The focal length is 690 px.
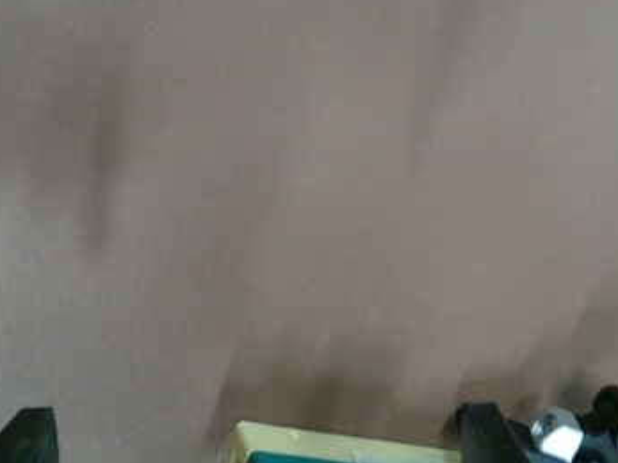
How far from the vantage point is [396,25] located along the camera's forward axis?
20.0 cm

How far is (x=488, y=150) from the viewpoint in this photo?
0.749 feet

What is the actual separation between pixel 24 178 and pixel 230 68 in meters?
0.063

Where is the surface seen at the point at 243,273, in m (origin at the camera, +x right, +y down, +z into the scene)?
(-0.020, 0.012, 0.214)

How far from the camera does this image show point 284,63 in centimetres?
19.3

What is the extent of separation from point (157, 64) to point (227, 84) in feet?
0.066

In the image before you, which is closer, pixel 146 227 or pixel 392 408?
pixel 146 227

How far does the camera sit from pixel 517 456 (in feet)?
0.420

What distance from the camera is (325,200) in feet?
0.703

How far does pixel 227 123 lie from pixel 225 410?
9.6 centimetres

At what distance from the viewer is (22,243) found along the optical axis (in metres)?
0.188

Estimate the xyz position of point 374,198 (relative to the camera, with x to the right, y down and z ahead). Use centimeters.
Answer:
(2.1, -1.1, 22.0)

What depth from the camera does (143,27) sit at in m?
0.177

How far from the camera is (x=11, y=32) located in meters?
0.167

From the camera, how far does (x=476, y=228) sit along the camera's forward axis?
238mm

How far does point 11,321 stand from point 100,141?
0.188ft

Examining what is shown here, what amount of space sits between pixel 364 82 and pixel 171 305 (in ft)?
0.290

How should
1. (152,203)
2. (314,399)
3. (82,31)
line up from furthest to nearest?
(314,399)
(152,203)
(82,31)

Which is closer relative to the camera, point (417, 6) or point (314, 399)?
point (417, 6)

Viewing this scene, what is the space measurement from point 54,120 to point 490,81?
0.436ft

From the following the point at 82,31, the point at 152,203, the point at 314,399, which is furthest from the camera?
the point at 314,399

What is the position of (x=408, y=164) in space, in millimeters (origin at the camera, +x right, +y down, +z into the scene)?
(32, -22, 220)

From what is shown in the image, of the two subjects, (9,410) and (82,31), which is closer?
(82,31)
